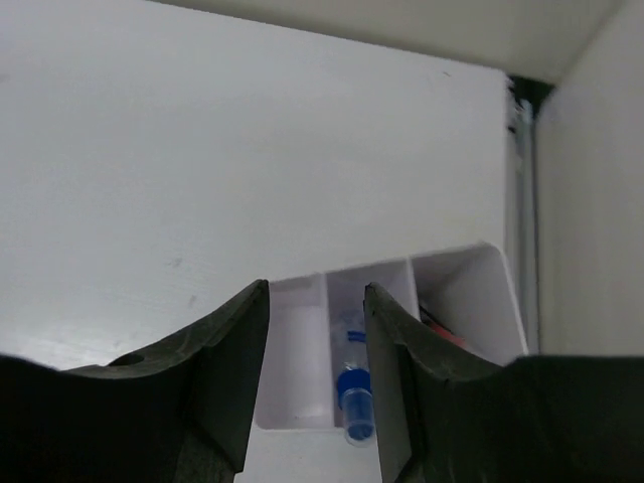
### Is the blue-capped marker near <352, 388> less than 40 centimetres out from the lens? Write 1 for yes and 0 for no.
1

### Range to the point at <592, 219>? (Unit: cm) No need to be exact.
34

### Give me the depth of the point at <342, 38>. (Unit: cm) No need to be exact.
45

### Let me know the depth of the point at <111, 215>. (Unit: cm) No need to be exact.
35

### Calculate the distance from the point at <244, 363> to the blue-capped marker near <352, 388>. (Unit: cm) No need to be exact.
13

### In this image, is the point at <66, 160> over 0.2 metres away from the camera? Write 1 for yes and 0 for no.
1

